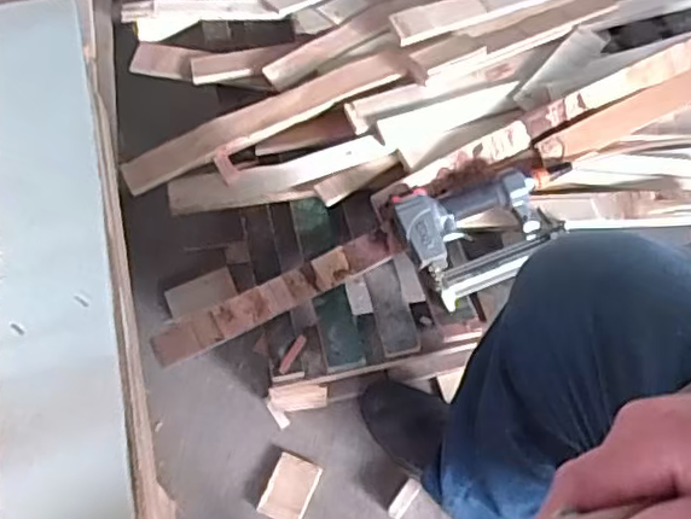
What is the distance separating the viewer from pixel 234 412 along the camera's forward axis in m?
1.021

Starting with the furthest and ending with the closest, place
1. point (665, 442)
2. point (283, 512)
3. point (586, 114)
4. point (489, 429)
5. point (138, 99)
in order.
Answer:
point (138, 99)
point (586, 114)
point (283, 512)
point (489, 429)
point (665, 442)

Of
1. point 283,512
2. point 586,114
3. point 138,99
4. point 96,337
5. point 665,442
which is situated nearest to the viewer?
point 665,442

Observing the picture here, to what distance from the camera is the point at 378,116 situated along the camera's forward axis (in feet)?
3.477

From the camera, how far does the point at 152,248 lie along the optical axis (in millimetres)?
1174

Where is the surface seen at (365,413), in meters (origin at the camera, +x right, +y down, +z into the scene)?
(0.028, 0.214, 1.004)

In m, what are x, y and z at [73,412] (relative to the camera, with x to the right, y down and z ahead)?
(-0.128, 0.072, 0.337)

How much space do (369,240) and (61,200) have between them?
62.6 cm

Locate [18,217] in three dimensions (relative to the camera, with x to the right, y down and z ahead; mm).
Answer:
(-178, -23, 392)

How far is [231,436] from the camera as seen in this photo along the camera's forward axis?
1007mm

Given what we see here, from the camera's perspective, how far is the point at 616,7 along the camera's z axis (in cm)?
115.3

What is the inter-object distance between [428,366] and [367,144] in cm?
32.8

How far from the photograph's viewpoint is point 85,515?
12.44 inches

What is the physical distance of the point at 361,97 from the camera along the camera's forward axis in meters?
1.079

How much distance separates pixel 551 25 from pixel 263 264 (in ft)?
1.909

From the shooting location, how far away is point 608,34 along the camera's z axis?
45.30 inches

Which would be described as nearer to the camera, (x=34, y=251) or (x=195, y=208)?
(x=34, y=251)

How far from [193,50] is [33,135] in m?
0.827

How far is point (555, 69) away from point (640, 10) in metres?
0.210

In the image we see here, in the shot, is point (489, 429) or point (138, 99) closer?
point (489, 429)

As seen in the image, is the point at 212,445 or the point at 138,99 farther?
the point at 138,99

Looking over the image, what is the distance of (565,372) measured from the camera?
0.547 meters

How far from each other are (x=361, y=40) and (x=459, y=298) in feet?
1.509
